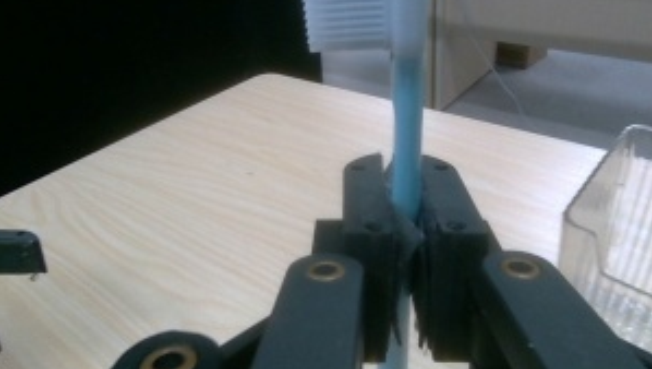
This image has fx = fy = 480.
Where in the image do you see a handle, and how far from the camera (in meters)? Return JSON.
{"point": [406, 118], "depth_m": 0.082}
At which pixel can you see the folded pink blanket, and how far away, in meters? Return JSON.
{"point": null, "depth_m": null}
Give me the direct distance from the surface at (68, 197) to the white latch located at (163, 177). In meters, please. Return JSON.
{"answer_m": null}
